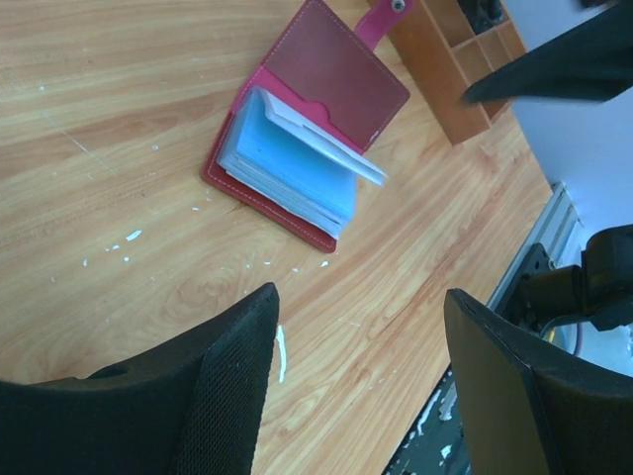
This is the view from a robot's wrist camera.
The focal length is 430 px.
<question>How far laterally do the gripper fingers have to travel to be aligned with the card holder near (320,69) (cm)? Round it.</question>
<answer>It comes to 3 cm left.</answer>
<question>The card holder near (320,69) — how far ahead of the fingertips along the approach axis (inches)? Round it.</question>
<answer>Roughly 8 in.</answer>
